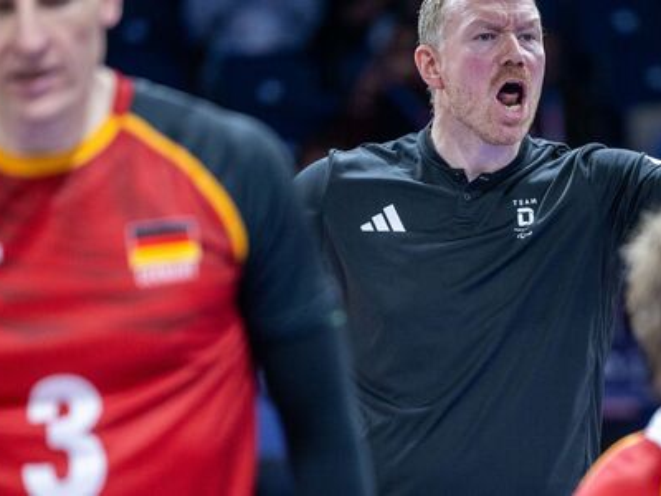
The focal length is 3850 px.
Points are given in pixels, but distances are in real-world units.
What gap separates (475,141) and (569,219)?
0.49 m

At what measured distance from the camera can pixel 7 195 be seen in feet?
16.5

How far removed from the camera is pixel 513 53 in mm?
9306

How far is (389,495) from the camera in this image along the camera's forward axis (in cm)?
865

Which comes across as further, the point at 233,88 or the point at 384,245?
the point at 233,88

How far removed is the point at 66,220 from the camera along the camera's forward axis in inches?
197

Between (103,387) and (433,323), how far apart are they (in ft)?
12.3

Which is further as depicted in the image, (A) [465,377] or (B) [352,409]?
(A) [465,377]

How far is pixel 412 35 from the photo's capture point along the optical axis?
801 inches

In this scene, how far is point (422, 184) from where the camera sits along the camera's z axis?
9162mm

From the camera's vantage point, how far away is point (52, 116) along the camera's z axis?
16.0ft

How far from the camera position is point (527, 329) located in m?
8.57

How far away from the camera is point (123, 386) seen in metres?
5.00

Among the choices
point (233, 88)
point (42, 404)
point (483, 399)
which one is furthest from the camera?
point (233, 88)

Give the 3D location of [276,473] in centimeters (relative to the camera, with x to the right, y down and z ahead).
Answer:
(-21, 88, 1499)

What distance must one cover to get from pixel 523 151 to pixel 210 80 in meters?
12.5

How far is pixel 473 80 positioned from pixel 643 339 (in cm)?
331

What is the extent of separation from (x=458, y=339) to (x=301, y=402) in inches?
140

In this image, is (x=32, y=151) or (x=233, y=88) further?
(x=233, y=88)

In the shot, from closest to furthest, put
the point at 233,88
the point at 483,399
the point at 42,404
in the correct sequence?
the point at 42,404 → the point at 483,399 → the point at 233,88

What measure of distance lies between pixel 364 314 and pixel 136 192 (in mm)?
3883

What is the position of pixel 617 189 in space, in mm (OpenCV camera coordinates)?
(654, -134, 8779)

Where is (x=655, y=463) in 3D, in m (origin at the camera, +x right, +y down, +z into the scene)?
(0.50, 0.33, 5.93)
